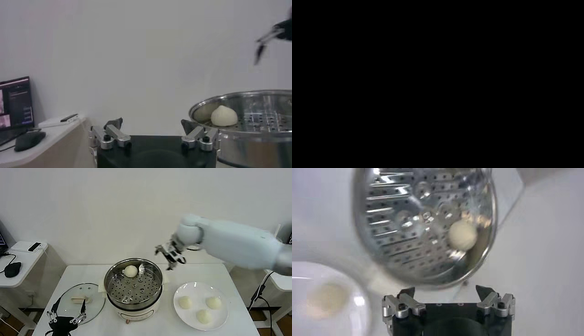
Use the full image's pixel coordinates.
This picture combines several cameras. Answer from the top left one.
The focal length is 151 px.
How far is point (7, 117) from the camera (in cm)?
74.3
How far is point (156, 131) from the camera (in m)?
0.73
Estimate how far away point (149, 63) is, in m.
0.69
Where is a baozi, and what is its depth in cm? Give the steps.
Position in the image: (223, 115)
Endpoints: (224, 106), (224, 126)
Span in pixels = 126 - 106 = 20 px
Actual span ≈ 6.2 cm
Distance = focal length · actual span / span in pixels = 151 · 6.2 / 20 = 46.8 cm
